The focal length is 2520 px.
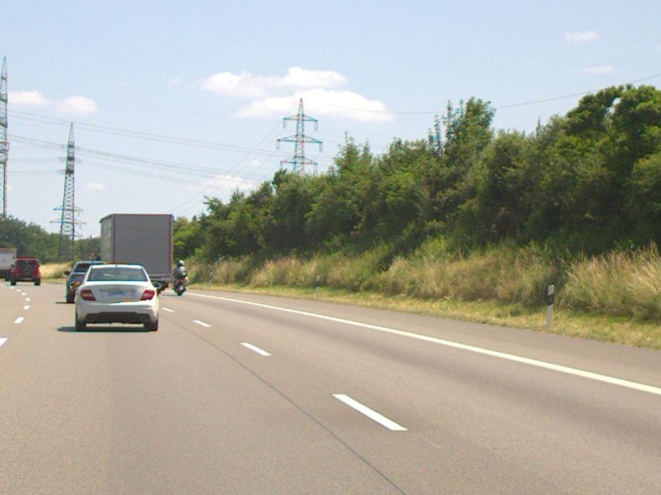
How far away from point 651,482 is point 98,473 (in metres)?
3.90

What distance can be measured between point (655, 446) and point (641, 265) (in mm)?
47599

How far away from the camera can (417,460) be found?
62.8 ft

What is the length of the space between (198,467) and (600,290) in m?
51.9

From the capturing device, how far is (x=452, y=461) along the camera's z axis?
63.0ft

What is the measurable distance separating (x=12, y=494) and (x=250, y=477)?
7.12 ft

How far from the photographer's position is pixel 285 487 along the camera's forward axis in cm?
1701

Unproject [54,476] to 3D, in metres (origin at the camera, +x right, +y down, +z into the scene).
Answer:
(-1.94, 1.60, 17.60)

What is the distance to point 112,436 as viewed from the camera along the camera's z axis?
21.4 meters

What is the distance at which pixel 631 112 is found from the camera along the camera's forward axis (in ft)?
253

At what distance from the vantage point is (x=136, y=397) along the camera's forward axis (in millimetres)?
27581

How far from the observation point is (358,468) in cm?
1847

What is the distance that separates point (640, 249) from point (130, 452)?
2211 inches

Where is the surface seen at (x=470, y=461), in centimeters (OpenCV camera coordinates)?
(107, 162, 1922)

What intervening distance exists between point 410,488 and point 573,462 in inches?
108

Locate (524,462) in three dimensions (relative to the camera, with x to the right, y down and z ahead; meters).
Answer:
(1.48, 1.63, 19.29)

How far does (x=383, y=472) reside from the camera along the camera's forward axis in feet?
59.4

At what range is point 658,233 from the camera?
7548 cm
